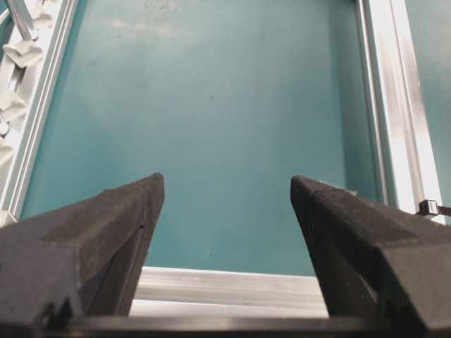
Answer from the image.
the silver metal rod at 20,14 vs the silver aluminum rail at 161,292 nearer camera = silver aluminum rail
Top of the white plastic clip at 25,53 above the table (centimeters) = 3.6
